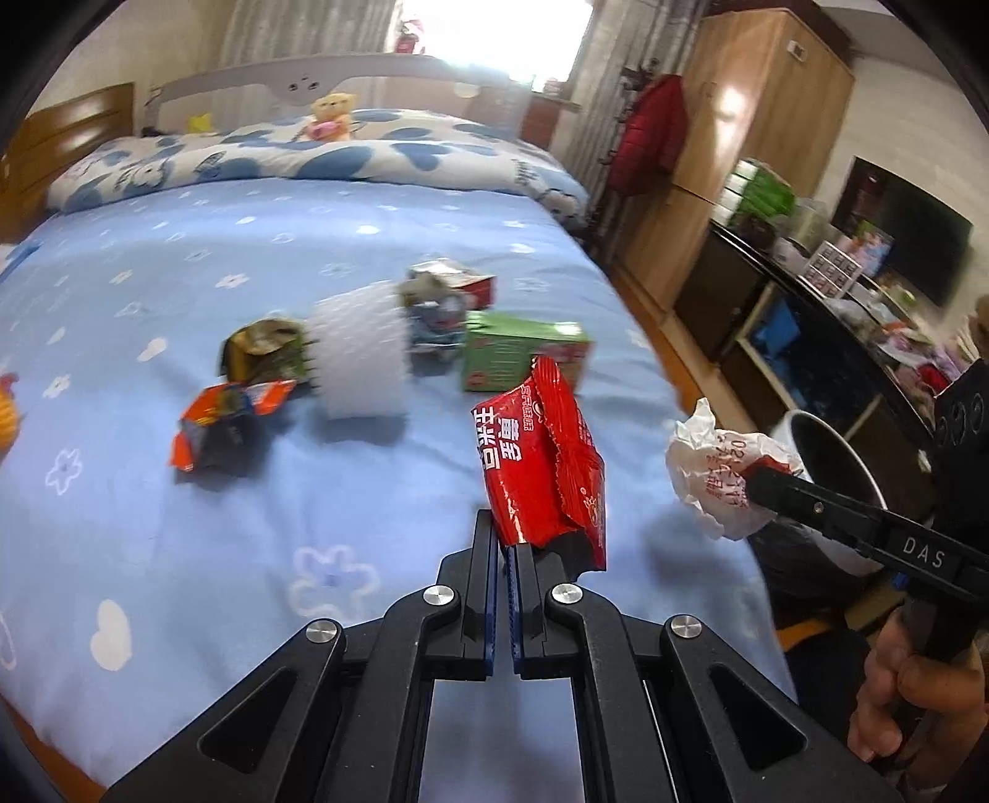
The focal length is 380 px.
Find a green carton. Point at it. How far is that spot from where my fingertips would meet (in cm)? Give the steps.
Where the fingertips would meet: pixel (497, 523), depth ≈ 13.1 cm
Green carton: pixel (520, 359), depth ≈ 24.9 cm
Forward = object depth - fingertip depth = 24.9 - 13.1 = 11.8 cm
Right of the fingertips ≈ 1.5 cm
Down from the fingertips ≈ -7.7 cm
Total distance = sqrt(forward^2 + right^2 + down^2) = sqrt(11.8^2 + 1.5^2 + (-7.7)^2) = 14.2 cm
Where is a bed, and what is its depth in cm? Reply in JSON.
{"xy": [186, 525], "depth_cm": 15.3}
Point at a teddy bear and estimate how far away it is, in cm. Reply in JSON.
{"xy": [331, 118], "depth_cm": 74.9}
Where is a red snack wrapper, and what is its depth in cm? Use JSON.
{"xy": [538, 458], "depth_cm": 11.8}
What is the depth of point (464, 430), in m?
0.243
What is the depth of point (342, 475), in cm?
20.2
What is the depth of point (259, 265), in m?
0.390
